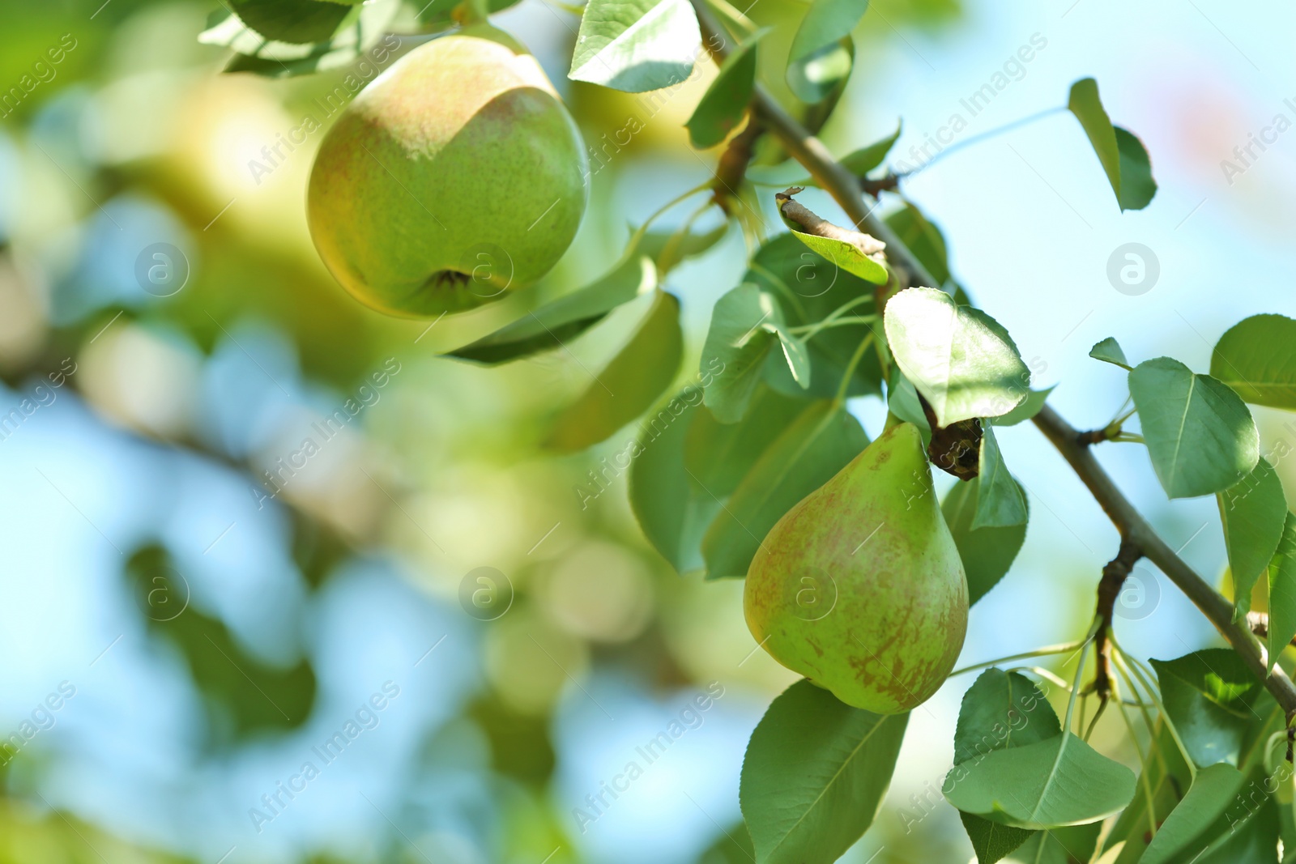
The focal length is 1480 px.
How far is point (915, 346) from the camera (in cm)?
36.6
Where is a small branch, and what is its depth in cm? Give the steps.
Position in the image: (1110, 611)
Endpoints: (1098, 697), (1124, 538)
Span in the image = √((1124 − 1098)² + (697 − 538)²) = 161 px
Real span ≈ 5.0 cm
Distance = focal length × real span / span in the image = 1480 × 5.0 / 161 = 46.0 cm
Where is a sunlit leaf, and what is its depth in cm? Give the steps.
Position in the image: (1192, 427)
Endpoints: (1144, 362), (1233, 483)
Span in the image = √((1233 − 1144)² + (483 − 362)²) = 150 px
Real span ≈ 4.0 cm
Distance = focal length × real span / span in the image = 1480 × 4.0 / 150 = 39.5 cm
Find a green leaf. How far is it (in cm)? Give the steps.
Position in the image: (563, 315)
Endpoints: (446, 354), (654, 271)
Span in the image = √((654 − 446)² + (354 − 271)²) = 224 px
Real span ≈ 7.2 cm
Distance = focal length × real span / span in the image = 1480 × 7.2 / 224 = 47.6 cm
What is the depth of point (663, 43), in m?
0.420
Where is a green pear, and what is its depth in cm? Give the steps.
Position in the image: (865, 582)
Endpoints: (852, 704), (885, 432)
Span in the image = √((885 − 852)² + (704 − 432)²) = 274 px
Real span ≈ 7.6 cm
Distance = focal length × real span / span in the image = 1480 × 7.6 / 274 = 41.1 cm
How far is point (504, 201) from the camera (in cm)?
44.6
